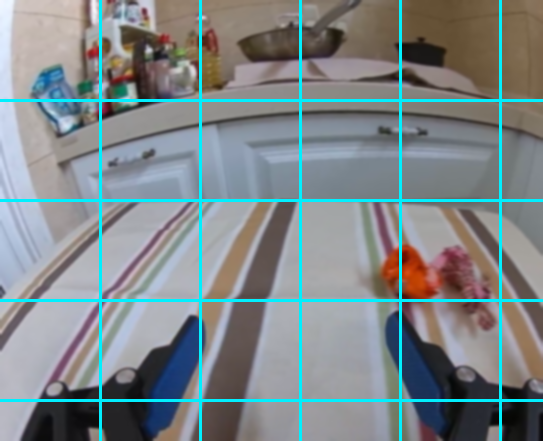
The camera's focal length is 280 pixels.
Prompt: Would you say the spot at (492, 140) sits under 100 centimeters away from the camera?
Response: yes

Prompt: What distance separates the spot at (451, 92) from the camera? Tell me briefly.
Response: I'd estimate 52.1 centimeters.

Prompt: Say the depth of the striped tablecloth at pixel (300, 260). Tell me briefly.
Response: Depth: 29.5 centimeters.

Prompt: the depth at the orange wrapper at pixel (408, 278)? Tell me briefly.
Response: 21.1 centimeters, roughly.

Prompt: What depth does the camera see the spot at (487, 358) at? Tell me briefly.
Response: Maybe 14.6 centimeters.

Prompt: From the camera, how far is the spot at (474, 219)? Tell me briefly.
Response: Looks like 33.6 centimeters.

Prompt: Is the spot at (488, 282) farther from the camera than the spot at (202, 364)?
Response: yes

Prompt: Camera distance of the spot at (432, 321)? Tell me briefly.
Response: Roughly 19.4 centimeters from the viewpoint.

